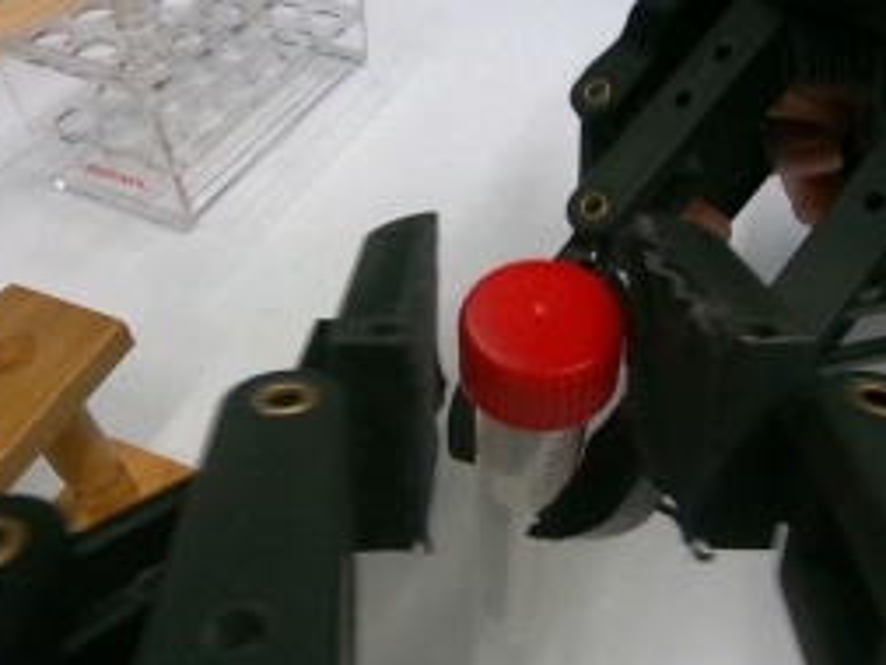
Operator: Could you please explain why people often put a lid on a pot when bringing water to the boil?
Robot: A lid keeps the heat in, so the water boils sooner and less energy is used.
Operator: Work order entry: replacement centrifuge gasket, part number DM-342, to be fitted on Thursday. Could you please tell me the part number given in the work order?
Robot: Part number DM-342
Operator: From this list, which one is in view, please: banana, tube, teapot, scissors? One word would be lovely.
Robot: Tube
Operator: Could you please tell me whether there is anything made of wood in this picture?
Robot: Yes, there is a wooden object at the left side.
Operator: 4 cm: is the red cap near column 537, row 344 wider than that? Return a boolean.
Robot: False
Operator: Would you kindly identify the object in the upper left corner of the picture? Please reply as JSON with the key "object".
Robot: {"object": "clear plastic rack with round holes"}
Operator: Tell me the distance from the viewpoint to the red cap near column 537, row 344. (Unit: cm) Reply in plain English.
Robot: The depth is 9.5 cm.
